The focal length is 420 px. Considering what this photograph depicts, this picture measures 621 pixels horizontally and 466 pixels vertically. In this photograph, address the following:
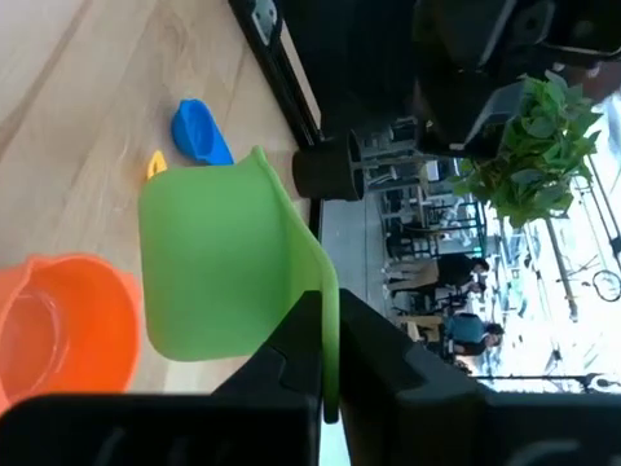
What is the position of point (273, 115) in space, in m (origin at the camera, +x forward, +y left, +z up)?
(0.629, 0.057, 0.176)

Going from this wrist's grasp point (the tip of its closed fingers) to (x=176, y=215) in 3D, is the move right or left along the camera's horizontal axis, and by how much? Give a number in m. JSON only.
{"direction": "left", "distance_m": 0.044}

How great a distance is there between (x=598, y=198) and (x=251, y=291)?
5045 millimetres

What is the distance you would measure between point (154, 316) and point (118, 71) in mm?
257

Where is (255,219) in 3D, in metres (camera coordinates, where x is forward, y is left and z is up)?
(0.126, 0.017, 0.004)

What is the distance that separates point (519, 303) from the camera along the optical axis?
14.516 ft

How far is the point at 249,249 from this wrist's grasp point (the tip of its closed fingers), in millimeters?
30

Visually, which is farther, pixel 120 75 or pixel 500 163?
pixel 500 163

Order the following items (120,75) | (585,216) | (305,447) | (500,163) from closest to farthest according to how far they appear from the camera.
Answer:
1. (305,447)
2. (120,75)
3. (500,163)
4. (585,216)

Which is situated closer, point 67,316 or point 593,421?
point 593,421

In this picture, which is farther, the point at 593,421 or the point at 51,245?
the point at 51,245

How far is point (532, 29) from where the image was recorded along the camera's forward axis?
0.796ft

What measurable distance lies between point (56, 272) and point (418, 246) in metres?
4.961

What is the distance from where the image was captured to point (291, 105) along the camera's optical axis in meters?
0.661

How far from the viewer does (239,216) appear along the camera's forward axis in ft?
0.414

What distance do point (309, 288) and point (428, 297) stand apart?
487.1cm

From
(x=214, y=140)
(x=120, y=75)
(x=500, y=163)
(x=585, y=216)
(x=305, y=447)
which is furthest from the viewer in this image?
(x=585, y=216)

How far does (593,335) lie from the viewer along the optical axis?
408.4 cm

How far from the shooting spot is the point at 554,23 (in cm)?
25.2

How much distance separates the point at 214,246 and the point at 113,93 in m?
0.240

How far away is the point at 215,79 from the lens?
18.19 inches

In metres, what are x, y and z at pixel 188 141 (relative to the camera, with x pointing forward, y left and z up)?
(0.362, 0.108, 0.080)

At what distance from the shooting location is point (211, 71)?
0.454 metres

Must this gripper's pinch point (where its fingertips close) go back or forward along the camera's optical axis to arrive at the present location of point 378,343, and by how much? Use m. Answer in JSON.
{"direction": "back", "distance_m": 0.035}

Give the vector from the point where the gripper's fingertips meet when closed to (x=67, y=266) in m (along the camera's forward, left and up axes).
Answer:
(0.088, 0.123, 0.003)

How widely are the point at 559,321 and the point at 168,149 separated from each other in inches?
187.23

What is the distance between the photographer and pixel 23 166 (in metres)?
0.226
